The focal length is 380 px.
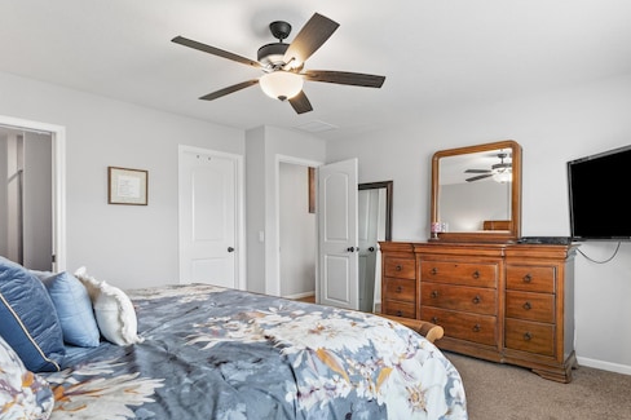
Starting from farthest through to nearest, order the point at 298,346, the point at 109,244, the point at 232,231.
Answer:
the point at 232,231 > the point at 109,244 > the point at 298,346

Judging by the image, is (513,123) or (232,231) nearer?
(513,123)

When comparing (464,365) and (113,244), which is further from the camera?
(113,244)

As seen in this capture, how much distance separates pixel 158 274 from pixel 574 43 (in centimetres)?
414

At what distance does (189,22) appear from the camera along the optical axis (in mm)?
2417

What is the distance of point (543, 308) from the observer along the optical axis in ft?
9.23

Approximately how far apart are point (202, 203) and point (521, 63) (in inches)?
137

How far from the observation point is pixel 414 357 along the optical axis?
145 centimetres

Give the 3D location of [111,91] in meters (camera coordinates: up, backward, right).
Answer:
(1.07, -3.60, -1.85)

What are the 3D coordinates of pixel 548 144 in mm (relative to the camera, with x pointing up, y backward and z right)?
(585, -3334, 2097)

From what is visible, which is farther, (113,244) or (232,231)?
(232,231)

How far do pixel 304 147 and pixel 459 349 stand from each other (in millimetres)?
3104

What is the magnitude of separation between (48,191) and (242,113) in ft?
7.14

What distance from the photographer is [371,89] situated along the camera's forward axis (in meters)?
3.44

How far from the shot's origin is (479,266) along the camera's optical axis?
3.14m

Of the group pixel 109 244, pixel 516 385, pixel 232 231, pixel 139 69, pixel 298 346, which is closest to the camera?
pixel 298 346

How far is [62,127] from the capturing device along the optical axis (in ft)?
11.5

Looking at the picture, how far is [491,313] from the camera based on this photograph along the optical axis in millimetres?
3043

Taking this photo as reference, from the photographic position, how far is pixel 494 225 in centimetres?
356

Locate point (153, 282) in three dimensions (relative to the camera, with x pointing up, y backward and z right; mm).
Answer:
(-771, -4000, -1700)

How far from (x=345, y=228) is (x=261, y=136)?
4.95 ft

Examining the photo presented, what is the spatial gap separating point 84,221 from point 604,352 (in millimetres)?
4691

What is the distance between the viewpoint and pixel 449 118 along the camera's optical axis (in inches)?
158
